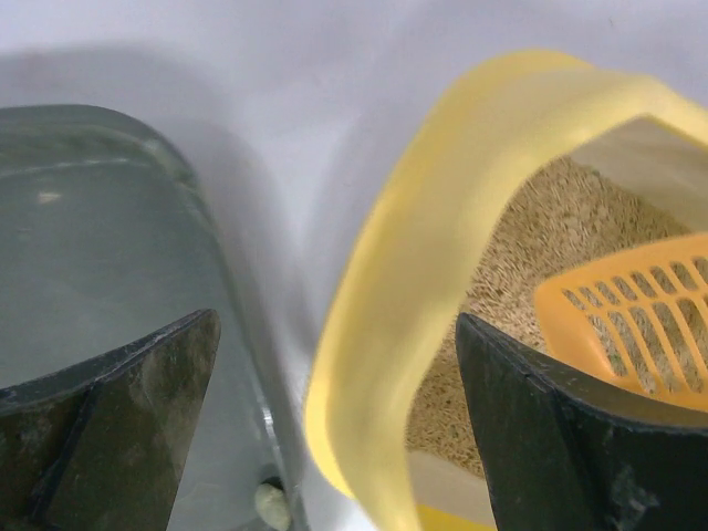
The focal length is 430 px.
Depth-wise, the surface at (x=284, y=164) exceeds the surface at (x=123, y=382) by 21.4 centimeters.
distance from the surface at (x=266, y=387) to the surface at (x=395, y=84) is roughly 23.6 centimeters
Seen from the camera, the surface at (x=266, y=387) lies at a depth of 32.1 centimeters.
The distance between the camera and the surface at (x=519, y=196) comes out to 30.9 centimeters.
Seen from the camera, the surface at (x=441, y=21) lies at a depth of 29.5 centimeters.
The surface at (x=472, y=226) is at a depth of 18.2 centimeters.
